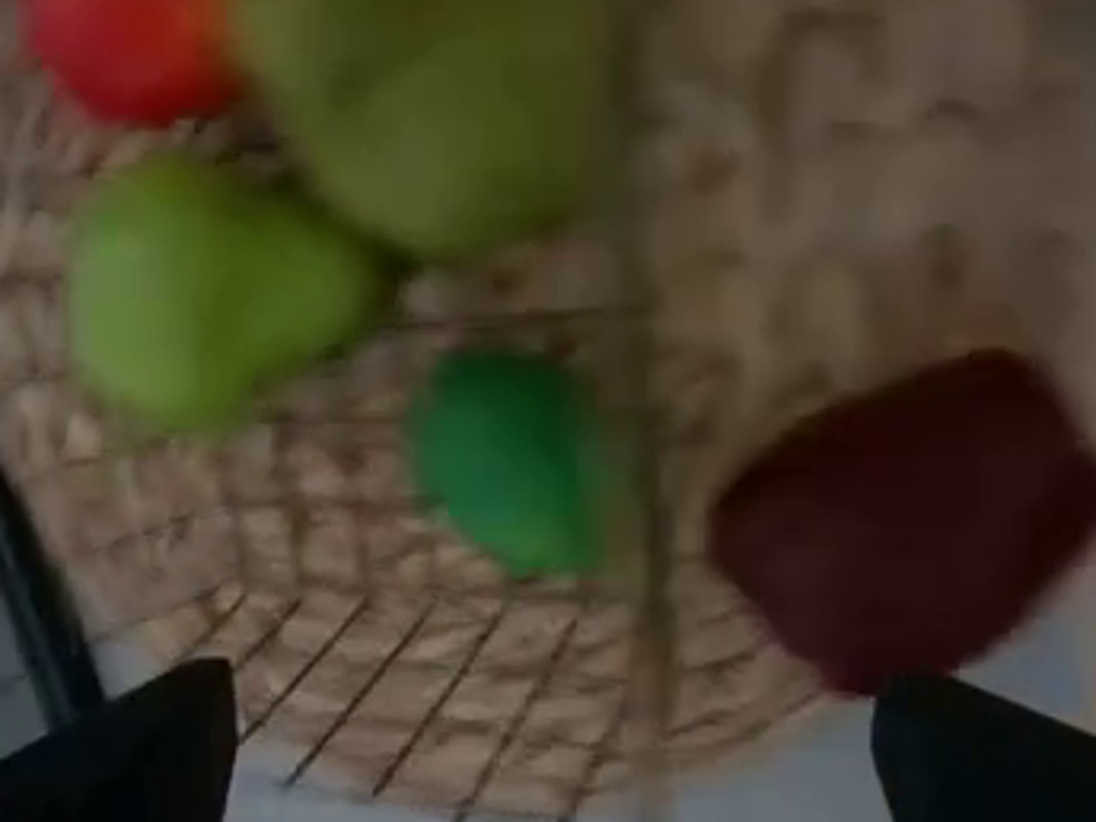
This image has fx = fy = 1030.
Question: narrower than 2 cm, the small green fruit located at column 517, row 460? (Y/N)
Answer: N

